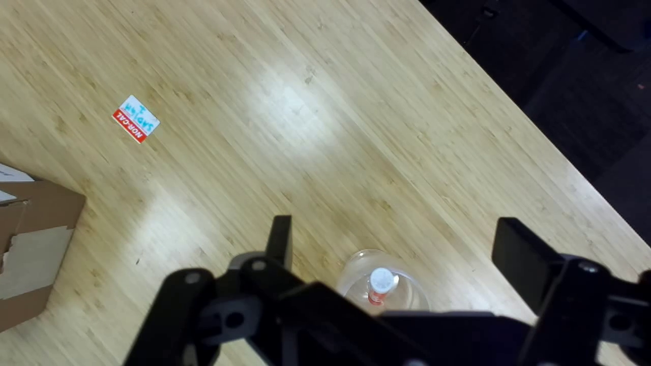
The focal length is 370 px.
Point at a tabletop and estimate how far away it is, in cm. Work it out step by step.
Pixel: (213, 92)
Opposite edges: (60, 183), (589, 183)
Apparent size = 589 − 60 = 529 px
Real size ≈ 64.0 cm
Distance = focal length × real size ÷ apparent size = 370 × 64.0 ÷ 529 = 44.8 cm
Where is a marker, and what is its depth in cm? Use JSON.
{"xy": [381, 283], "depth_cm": 28.9}
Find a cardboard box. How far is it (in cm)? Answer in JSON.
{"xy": [37, 244], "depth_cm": 41.4}
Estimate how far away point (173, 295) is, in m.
0.10
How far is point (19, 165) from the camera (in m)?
0.47
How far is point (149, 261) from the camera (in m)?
0.46
